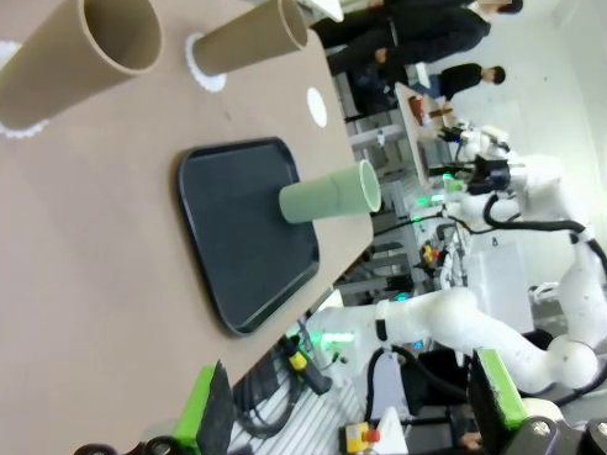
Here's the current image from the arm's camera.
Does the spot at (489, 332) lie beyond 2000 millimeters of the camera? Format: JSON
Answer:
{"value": false}
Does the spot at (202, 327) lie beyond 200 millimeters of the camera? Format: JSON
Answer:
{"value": true}
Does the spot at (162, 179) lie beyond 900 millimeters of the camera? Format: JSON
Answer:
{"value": false}
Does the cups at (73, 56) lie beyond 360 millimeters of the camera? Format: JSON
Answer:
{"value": false}
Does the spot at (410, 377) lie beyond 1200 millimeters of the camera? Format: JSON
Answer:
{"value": true}
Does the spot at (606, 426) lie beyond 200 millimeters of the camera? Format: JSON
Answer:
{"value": false}
